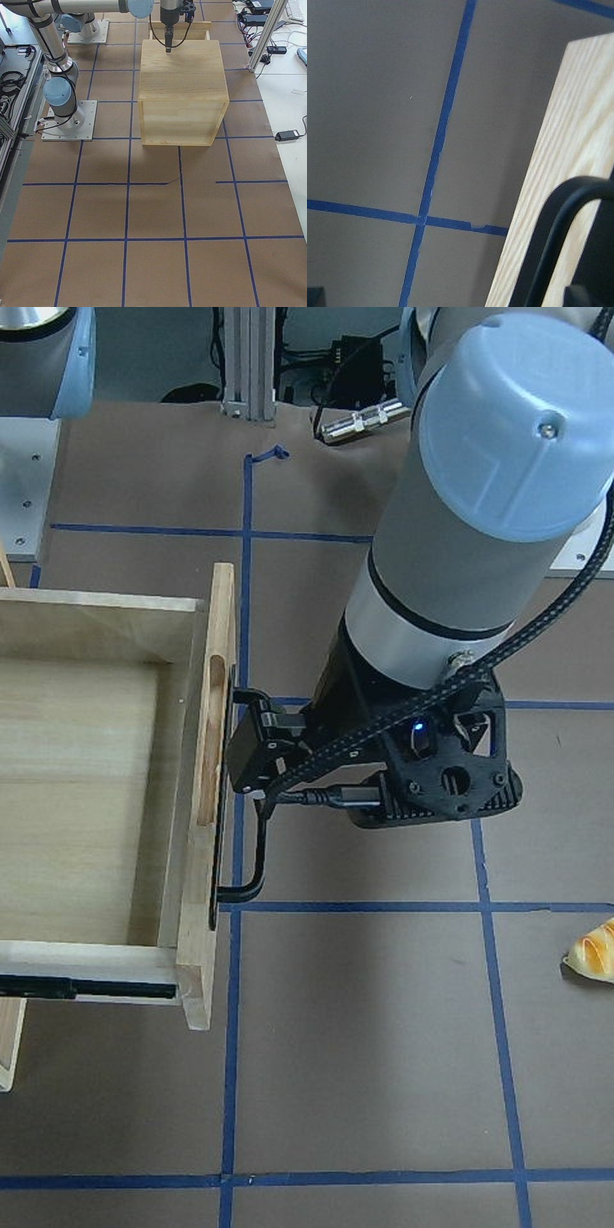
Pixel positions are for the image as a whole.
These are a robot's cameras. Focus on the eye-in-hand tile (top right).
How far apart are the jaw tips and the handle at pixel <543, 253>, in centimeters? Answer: 4.3 centimeters in a straight line.
